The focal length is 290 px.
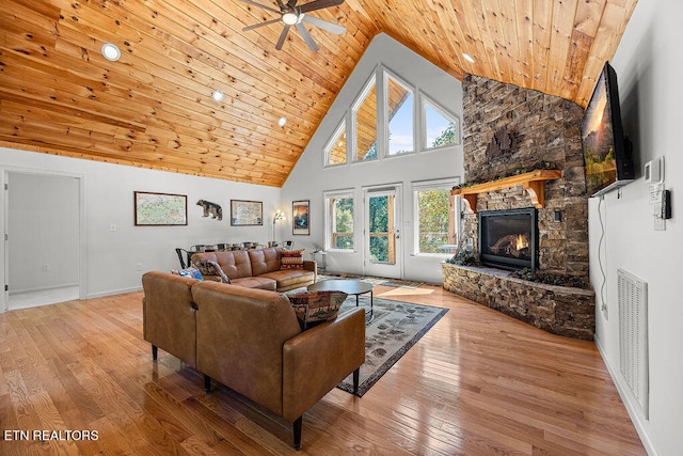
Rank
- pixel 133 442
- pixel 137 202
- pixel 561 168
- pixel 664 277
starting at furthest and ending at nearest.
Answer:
pixel 137 202, pixel 561 168, pixel 133 442, pixel 664 277

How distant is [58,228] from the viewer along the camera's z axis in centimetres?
596

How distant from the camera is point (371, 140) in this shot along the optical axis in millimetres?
6789

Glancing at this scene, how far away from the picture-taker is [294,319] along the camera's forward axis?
1703 mm

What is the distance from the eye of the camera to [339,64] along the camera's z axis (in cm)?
630

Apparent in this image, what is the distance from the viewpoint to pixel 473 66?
4355mm

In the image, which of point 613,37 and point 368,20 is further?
point 368,20

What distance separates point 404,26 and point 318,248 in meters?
5.07

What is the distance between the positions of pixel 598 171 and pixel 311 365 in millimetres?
2471

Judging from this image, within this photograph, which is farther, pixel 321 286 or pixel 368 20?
pixel 368 20

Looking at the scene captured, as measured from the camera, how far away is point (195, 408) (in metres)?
1.98

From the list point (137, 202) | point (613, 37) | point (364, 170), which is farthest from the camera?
point (364, 170)

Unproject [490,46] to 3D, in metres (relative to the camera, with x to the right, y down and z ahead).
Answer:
(1.70, -2.07, 3.28)

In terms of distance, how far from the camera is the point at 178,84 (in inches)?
180

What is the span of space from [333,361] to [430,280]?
14.3ft

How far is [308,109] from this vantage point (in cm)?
675

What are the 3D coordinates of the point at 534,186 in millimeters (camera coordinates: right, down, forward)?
(2350, -508, 3508)

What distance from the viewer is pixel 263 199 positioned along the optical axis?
26.1ft

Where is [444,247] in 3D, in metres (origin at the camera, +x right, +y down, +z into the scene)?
(1.98, 0.37, 5.52)

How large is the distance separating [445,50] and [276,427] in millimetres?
5217

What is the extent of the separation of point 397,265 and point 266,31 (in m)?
4.92

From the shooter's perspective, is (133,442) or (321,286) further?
(321,286)

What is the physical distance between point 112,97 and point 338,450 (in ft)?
17.2
